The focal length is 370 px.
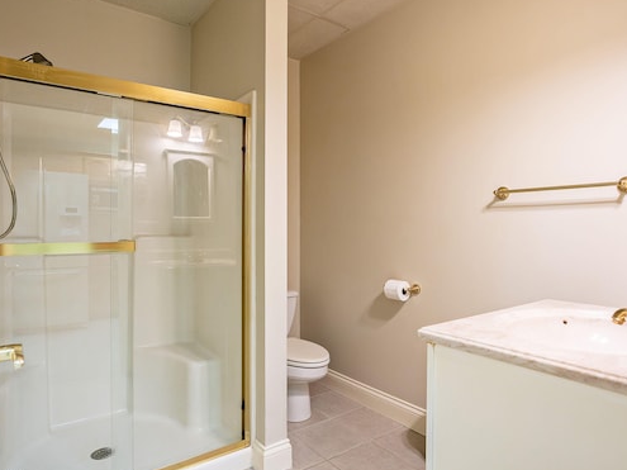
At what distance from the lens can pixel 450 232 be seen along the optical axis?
211 centimetres

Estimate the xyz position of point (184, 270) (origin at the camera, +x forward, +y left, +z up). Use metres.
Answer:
(1.95, 0.70, -0.19)

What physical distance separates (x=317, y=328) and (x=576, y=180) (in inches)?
77.5

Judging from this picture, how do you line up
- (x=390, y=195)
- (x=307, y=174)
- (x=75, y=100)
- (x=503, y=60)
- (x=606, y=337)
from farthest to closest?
(x=307, y=174) → (x=390, y=195) → (x=503, y=60) → (x=75, y=100) → (x=606, y=337)

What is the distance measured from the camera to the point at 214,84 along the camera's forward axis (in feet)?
7.36

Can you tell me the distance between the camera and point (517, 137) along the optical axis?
1842 millimetres

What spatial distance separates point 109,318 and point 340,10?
2.26 m

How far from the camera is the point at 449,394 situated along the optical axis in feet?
3.68

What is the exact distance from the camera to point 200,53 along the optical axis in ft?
7.96

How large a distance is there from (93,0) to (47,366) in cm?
211

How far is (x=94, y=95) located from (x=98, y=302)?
3.11 ft

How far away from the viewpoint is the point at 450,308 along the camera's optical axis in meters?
2.11

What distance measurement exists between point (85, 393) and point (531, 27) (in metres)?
2.68

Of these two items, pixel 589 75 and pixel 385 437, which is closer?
pixel 589 75

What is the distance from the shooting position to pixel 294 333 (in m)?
3.07

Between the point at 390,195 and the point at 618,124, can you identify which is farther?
the point at 390,195

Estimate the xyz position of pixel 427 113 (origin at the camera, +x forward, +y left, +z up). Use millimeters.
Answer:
(2207, -655, 707)

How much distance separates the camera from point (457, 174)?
208 centimetres

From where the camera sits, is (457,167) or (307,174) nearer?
(457,167)

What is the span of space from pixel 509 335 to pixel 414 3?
79.1 inches

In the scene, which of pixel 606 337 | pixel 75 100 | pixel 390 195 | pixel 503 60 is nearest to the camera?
pixel 606 337

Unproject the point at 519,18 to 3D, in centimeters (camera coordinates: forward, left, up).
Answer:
(182, -97, 102)

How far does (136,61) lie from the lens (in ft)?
7.73
